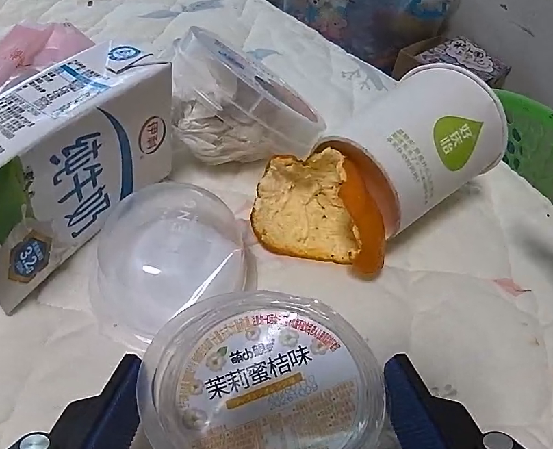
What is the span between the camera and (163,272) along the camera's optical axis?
0.16 meters

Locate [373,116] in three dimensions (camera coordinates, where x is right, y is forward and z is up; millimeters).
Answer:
(41, 173, 46)

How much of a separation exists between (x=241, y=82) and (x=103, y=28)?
0.763 feet

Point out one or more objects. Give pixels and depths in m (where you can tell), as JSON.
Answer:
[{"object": "clear plastic jelly cup", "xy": [259, 396]}, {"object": "clear dome lid", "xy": [170, 254]}, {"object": "milk carton", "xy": [44, 170], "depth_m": 0.127}, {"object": "tipped white paper cup", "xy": [428, 144], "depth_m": 0.164}, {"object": "orange peel", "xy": [319, 213], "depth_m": 0.183}]

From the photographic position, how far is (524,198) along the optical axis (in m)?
0.24

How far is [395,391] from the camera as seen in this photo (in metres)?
0.10

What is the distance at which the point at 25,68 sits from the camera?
0.19m

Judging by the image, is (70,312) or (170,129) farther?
(170,129)

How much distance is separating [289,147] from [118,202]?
0.08 metres

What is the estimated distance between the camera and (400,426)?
0.321 ft

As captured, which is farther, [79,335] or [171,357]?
[79,335]

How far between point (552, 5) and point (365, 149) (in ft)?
3.23

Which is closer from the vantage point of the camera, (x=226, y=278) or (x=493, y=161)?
(x=226, y=278)

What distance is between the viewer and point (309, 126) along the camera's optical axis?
0.20m

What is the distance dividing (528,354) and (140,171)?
198mm

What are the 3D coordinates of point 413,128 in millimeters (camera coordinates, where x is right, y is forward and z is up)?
(56, 165, 40)

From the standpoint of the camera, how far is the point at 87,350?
14.0cm

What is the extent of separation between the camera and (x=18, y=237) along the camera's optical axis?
130 mm
